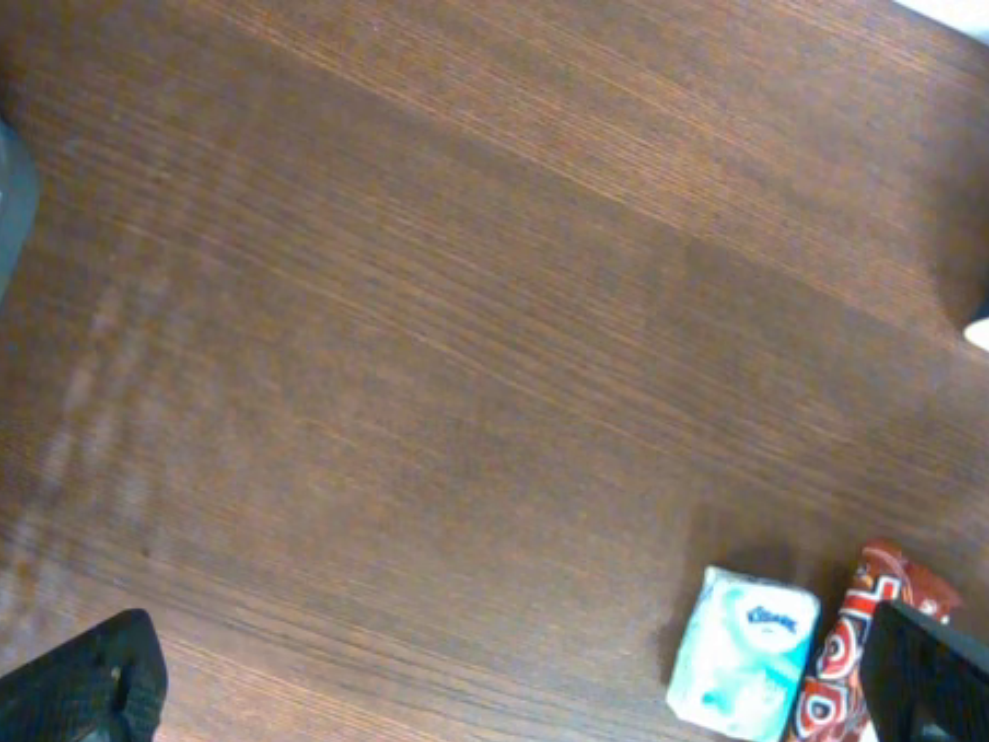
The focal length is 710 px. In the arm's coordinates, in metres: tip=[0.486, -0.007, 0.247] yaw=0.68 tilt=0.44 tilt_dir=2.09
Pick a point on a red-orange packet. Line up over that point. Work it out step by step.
Red-orange packet: at (830, 721)
Spot straight below the gripper: (476, 454)
Gap right in the picture ≈ 0.169 m
Gap up in the picture ≈ -0.125 m
Picture right, in the arm's axes = (cos(yaw), sin(yaw)) = (cos(0.68), sin(0.68)) = (0.778, 0.629)
Picture up, in the arm's axes = (-sin(yaw), cos(yaw)) = (-0.629, 0.778)
Move = gap right × picture right + gap up × picture up = 0.169 × (0.778, 0.629) + (-0.125) × (-0.629, 0.778) = (0.210, 0.009) m
Goal = tip + move = (0.486, -0.007) + (0.210, 0.009) = (0.696, 0.002) m
Length of the move = √(0.210² + 0.009²) = 0.210 m
Lined up already (within 0.02 m)? 0.210 ≥ 0.02, so no
